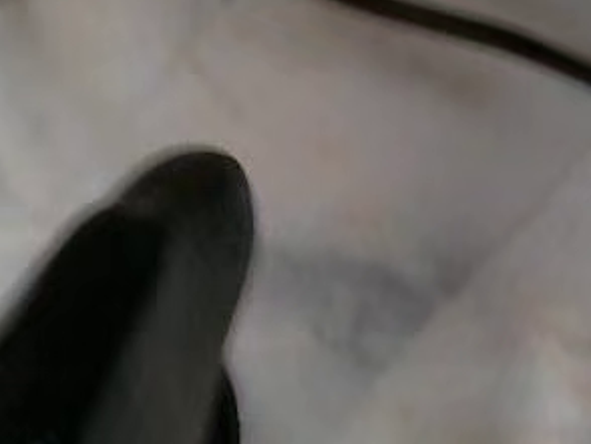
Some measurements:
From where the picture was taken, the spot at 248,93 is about 724mm away.
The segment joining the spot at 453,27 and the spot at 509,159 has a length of 139mm.
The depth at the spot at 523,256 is 649mm.
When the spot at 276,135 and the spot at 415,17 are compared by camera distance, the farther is the spot at 276,135.
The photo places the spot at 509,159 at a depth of 659mm.
